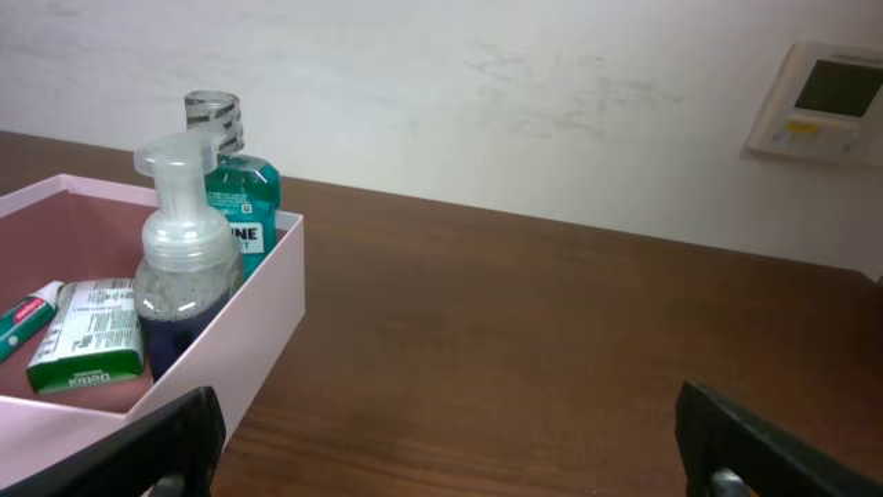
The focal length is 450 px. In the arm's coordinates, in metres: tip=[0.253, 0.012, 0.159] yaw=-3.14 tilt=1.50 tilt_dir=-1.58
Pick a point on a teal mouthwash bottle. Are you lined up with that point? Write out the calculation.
Teal mouthwash bottle: pixel (243, 191)
Going straight down, the gripper lands: below the image
Gap right in the image ≈ -0.123 m
Gap up in the image ≈ 0.205 m
Image right, in the arm's axes = (cos(yaw), sin(yaw)) = (cos(-3.14), sin(-3.14)) = (-1.000, -0.002)
Image up, in the arm's axes = (-sin(yaw), cos(yaw)) = (0.002, -1.000)
Move = gap right · image right + gap up · image up = -0.123 · (-1.000, -0.002) + 0.205 · (0.002, -1.000) = (0.123, -0.205) m
Target = tip + move = (0.253, 0.012) + (0.123, -0.205) = (0.376, -0.193) m
Distance to move = √(0.123² + (-0.205)²) = 0.239 m
Lined up (within 0.02 m)? 0.239 ≥ 0.02, so no
